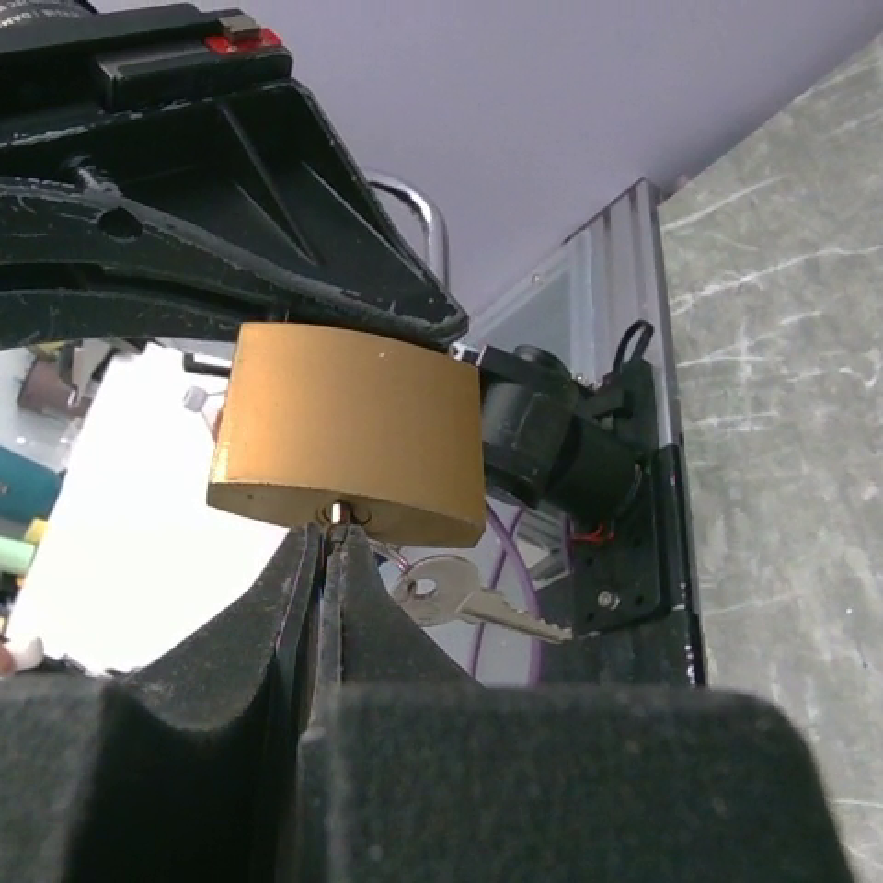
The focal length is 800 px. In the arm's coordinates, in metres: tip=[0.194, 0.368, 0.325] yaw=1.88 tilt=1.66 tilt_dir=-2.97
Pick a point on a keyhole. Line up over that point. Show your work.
Keyhole: at (335, 516)
Going straight down, the gripper lands at: (329, 538)
Error right in the picture: about 0.006 m
Error up in the picture: about -0.001 m
Picture right, in the arm's axes = (cos(yaw), sin(yaw)) = (cos(1.88), sin(1.88)) = (-0.304, 0.953)
Picture up, in the arm's axes = (-sin(yaw), cos(yaw)) = (-0.953, -0.304)
Move = error right * picture right + error up * picture up = 0.006 * (-0.304, 0.953) + (-0.001) * (-0.953, -0.304) = (-0.001, 0.006) m
Goal = tip + move = (0.194, 0.368) + (-0.001, 0.006) = (0.193, 0.374) m
Distance to move = sqrt((-0.001)^2 + 0.006^2) = 0.006 m
Lined up before moving (within 0.02 m)? 0.006 < 0.02, so yes
